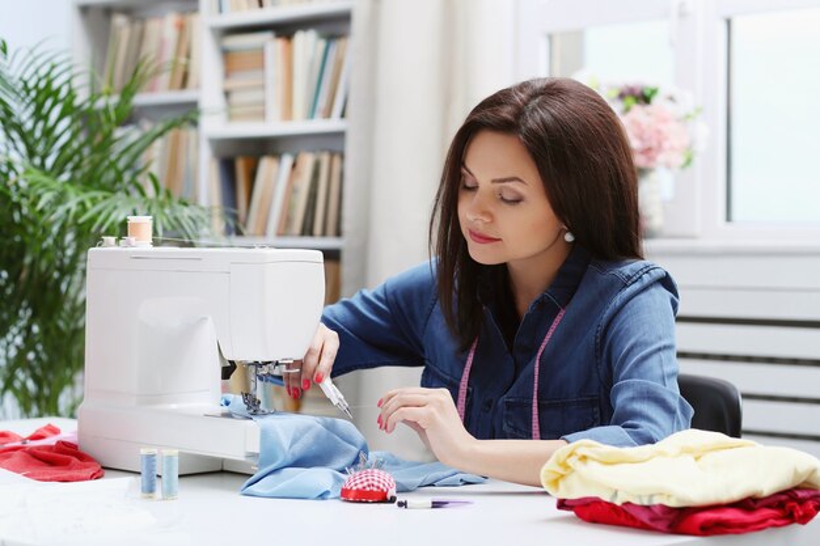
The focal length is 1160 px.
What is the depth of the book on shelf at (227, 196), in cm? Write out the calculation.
Edge pixels: (226, 158), (231, 234)
Actual size ≈ 26.9 cm
Apparent size = sqrt((231 - 226)^2 + (234 - 158)^2) = 76 px
Depth = focal length * actual size / apparent size = 1160 * 26.9 / 76 = 410.6 cm
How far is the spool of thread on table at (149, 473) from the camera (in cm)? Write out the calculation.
Edge pixels: (148, 448), (148, 497)
Actual size ≈ 6.1 cm
Apparent size = 497 - 448 = 49 px
Depth = focal length * actual size / apparent size = 1160 * 6.1 / 49 = 144.4 cm
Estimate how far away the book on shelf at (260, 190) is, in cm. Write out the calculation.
Edge pixels: (270, 155), (253, 235)
Actual size ≈ 28.0 cm
Apparent size = sqrt((270 - 253)^2 + (235 - 155)^2) = 82 px
Depth = focal length * actual size / apparent size = 1160 * 28.0 / 82 = 396.1 cm
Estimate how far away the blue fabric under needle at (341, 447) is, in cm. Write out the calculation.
Edge pixels: (256, 467), (485, 480)
Actual size ≈ 30.9 cm
Apparent size = sqrt((485 - 256)^2 + (480 - 467)^2) = 229 px
Depth = focal length * actual size / apparent size = 1160 * 30.9 / 229 = 156.5 cm
